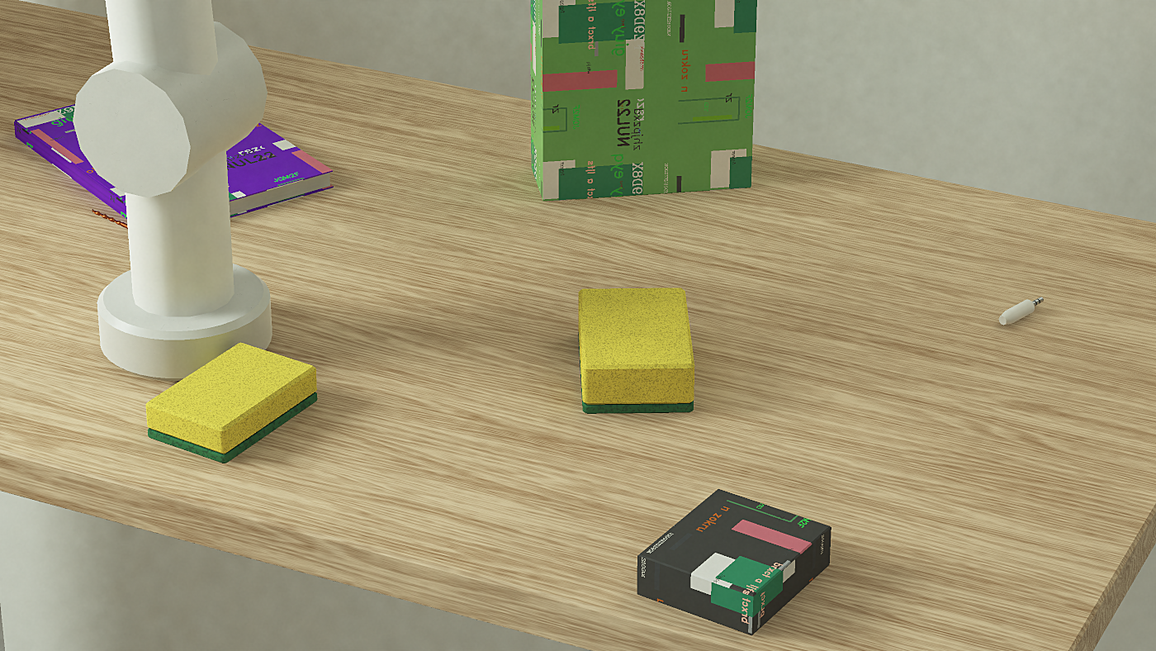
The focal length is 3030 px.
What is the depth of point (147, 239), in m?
1.860
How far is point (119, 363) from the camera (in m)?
1.886
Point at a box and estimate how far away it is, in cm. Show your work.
Pixel: (734, 561)
Opposite edges: (660, 536), (805, 585)
Span in pixels = sqrt((805 - 660)**2 + (585 - 536)**2) = 153 px
Physical span ~ 8.4 cm
Distance = focal length * physical span / span in pixels = 3030 * 8.4 / 153 = 166.4 cm
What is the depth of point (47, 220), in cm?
208.0
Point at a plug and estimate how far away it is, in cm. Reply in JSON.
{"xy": [1019, 311], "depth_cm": 194.8}
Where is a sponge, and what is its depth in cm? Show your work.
Pixel: (635, 351)
Opposite edges: (579, 351), (692, 350)
Span in pixels = sqrt((692 - 579)**2 + (351 - 350)**2) = 113 px
Physical span ~ 6.9 cm
Distance = focal length * physical span / span in pixels = 3030 * 6.9 / 113 = 185.0 cm
